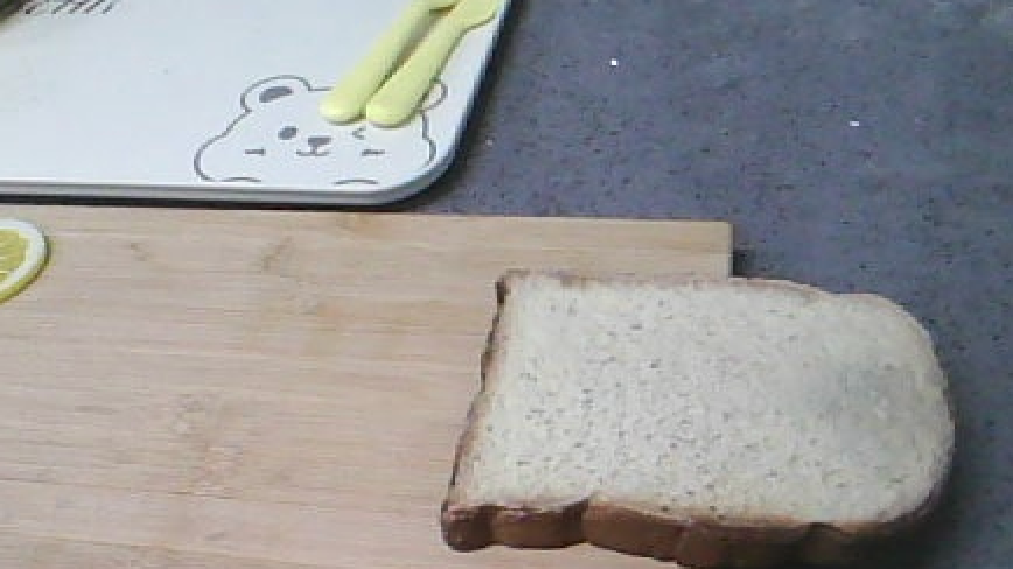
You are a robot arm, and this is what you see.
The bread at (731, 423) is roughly 13.4 centimetres across.
